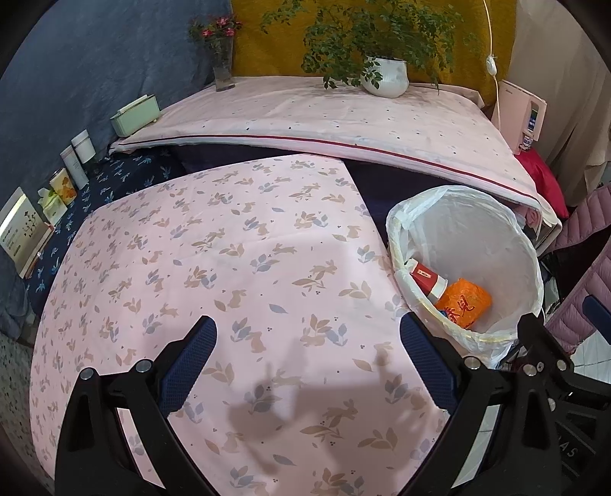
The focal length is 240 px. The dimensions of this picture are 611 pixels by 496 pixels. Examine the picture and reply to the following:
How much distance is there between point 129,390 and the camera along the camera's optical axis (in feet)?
0.161

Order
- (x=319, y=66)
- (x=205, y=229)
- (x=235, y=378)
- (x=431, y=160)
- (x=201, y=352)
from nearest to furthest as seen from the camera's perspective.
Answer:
(x=201, y=352) < (x=235, y=378) < (x=205, y=229) < (x=431, y=160) < (x=319, y=66)

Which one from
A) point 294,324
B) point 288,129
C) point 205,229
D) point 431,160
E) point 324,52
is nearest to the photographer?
point 294,324

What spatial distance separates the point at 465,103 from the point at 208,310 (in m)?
1.019

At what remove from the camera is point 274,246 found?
29.5 cm

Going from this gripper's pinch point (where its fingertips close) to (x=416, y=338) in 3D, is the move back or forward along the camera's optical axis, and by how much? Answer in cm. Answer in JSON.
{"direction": "back", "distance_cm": 3.8}

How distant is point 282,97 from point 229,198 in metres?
0.481

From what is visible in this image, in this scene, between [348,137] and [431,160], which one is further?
[348,137]

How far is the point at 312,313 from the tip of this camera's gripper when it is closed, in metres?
0.107

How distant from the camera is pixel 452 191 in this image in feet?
1.024

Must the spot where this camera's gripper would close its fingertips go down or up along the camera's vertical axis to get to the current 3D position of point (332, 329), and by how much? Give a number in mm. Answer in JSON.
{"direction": "down", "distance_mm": 45}

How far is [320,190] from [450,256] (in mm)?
280

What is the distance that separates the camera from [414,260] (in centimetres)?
39.2

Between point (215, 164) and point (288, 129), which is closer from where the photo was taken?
point (288, 129)

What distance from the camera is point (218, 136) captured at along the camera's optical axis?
1.588ft

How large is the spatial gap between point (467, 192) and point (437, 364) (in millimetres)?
341

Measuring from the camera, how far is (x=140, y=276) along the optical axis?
0.910ft

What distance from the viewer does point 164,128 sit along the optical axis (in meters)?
0.559

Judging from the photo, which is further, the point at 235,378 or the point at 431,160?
the point at 431,160

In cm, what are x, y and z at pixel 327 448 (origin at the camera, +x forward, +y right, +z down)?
(14.6, 1.8, 17.1)

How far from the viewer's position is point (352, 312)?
0.229 metres

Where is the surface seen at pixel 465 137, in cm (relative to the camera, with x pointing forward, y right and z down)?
(43.5, 39.4, -27.3)

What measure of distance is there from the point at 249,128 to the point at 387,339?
47.9 centimetres

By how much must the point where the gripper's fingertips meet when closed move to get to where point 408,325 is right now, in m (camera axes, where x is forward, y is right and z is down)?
(-0.029, 0.050, 0.003)

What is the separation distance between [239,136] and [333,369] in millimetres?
485

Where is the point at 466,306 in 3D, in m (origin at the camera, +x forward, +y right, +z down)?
(0.326, 0.273, 0.102)

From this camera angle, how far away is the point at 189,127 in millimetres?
519
